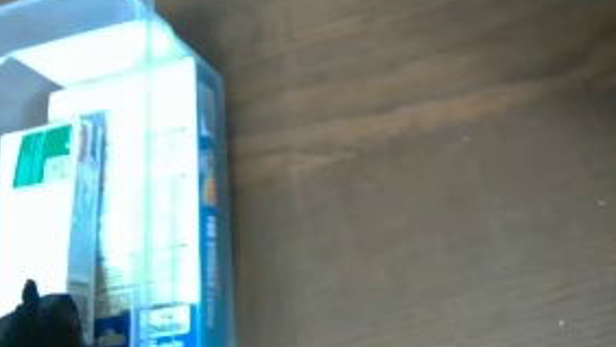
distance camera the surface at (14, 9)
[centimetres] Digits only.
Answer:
40.2
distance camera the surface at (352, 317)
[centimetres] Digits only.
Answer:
38.3
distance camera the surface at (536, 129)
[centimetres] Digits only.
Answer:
36.9
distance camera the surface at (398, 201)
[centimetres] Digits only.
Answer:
38.9
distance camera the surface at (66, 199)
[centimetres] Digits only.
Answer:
40.1
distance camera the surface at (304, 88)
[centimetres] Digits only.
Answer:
43.1
